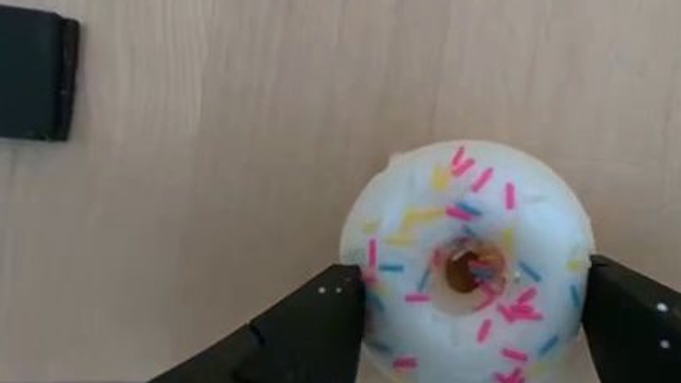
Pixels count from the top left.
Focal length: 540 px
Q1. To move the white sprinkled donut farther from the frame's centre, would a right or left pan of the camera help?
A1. left

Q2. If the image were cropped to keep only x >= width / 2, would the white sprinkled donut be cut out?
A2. no

